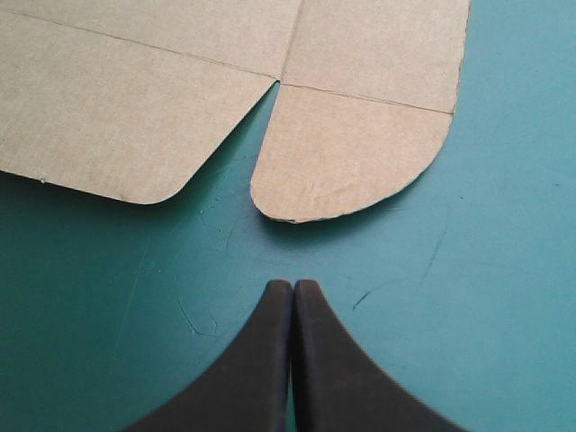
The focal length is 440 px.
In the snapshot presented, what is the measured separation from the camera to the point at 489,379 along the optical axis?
174 mm

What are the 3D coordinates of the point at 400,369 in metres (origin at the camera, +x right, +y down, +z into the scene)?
(0.045, 0.068, 0.175)

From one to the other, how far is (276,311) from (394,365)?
0.099 meters

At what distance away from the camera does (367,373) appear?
7.6 centimetres

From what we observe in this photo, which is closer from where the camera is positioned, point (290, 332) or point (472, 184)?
point (290, 332)

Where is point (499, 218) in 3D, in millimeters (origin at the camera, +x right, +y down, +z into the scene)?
(94, 10, 199)

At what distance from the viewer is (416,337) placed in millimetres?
181

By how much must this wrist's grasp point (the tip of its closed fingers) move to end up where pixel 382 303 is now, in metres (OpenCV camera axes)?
(0.039, 0.014, 0.065)

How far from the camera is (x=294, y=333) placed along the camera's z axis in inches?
3.91

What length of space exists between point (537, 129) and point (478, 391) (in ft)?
0.390

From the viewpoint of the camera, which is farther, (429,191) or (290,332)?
(429,191)

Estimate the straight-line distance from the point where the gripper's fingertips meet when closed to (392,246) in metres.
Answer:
0.088

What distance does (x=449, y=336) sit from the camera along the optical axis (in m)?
0.182

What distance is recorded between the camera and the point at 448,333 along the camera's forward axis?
0.596 ft

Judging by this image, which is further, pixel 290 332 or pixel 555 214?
pixel 555 214

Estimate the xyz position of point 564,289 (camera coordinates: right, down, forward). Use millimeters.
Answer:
(115, 39, 186)

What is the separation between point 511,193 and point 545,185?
1.5 centimetres

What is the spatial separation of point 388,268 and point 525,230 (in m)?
0.063

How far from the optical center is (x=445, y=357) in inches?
7.05

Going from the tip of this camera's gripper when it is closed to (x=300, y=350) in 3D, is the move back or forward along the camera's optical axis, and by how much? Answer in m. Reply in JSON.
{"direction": "back", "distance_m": 0.031}

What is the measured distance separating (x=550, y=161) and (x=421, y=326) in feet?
0.317

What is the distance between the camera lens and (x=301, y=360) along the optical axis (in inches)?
3.44

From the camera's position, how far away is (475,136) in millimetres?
209
